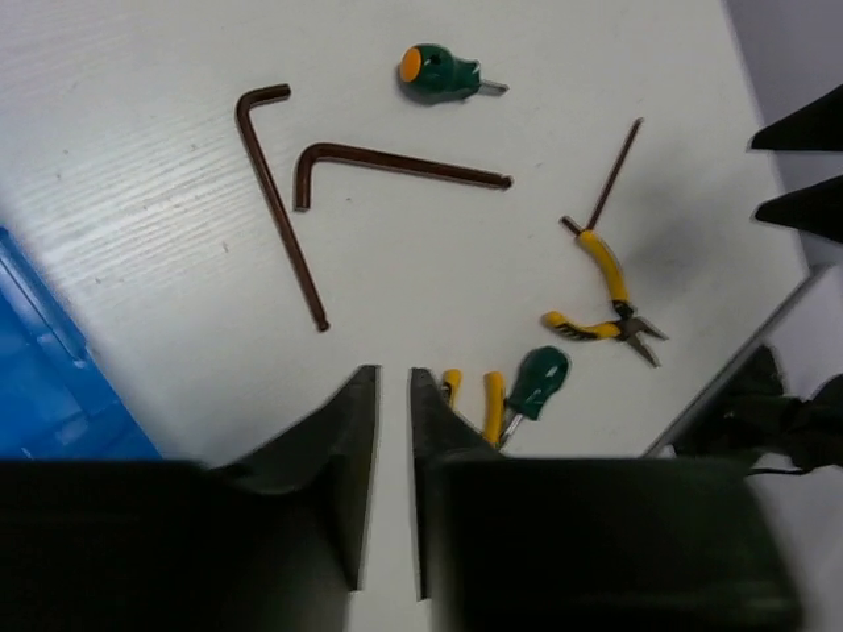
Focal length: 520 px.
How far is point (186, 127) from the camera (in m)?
0.31
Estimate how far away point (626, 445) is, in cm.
49.2
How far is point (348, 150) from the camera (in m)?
0.35
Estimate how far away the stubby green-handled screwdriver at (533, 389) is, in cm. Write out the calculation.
Actual size ≈ 8.2 cm
Edge pixels: (509, 439), (554, 348)
Size in pixels = √((554 − 509)² + (439 − 348)²) = 102 px
Distance = focal length × actual size ÷ size in pixels = 520 × 8.2 ÷ 102 = 41.8 cm
